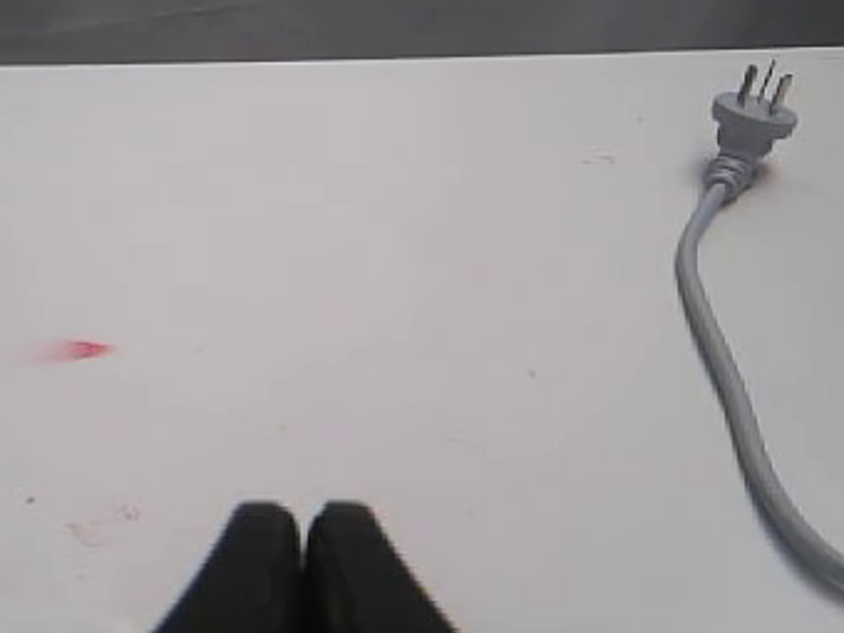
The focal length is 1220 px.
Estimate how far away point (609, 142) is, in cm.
57.1
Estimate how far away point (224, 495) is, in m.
0.390
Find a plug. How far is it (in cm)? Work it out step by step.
Position in the image: (753, 120)
Endpoints: (713, 104), (770, 148)
Apparent size = sqrt((770 - 713)**2 + (148 - 104)**2) = 72 px
True size ~ 3.0 cm
Distance = focal length * true size / apparent size = 1220 * 3.0 / 72 = 50.8 cm
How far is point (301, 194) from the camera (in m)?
0.559
